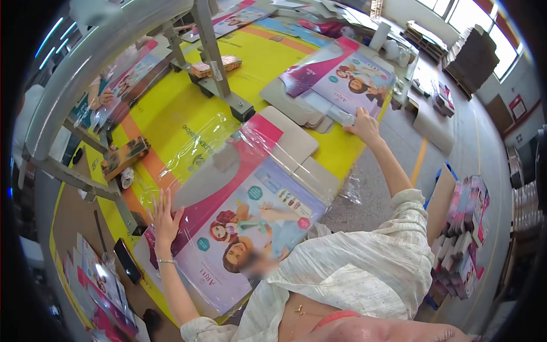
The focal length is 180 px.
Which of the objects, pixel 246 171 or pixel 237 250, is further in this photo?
pixel 246 171

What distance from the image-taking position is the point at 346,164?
50.1 cm

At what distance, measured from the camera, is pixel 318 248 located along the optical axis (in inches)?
12.18

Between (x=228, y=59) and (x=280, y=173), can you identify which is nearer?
(x=280, y=173)

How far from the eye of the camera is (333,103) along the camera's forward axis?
54.3 cm

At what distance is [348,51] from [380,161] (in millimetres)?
572

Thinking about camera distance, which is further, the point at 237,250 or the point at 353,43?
the point at 353,43

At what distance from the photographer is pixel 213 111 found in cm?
57.2

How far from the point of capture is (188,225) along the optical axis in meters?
0.389

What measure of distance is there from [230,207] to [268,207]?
9.3cm

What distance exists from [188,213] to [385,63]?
3.272 ft

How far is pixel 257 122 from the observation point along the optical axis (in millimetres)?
483

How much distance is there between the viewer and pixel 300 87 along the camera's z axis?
1.852 feet

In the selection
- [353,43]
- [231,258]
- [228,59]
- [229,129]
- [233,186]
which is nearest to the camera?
[231,258]

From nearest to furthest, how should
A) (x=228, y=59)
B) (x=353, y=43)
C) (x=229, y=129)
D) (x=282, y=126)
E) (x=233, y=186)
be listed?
(x=233, y=186) < (x=282, y=126) < (x=229, y=129) < (x=228, y=59) < (x=353, y=43)

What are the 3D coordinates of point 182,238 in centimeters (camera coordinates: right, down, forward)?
(-25.5, 18.0, 38.0)

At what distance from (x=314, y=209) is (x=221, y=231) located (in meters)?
0.231

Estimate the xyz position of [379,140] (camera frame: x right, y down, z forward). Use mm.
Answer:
(258, -76, 409)

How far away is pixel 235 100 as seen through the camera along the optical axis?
513 millimetres

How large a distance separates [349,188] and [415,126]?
1.079 m

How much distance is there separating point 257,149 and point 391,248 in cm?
37.4

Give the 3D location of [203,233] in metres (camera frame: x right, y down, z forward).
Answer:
(-0.194, 0.161, 0.388)

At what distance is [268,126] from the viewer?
47.9 centimetres
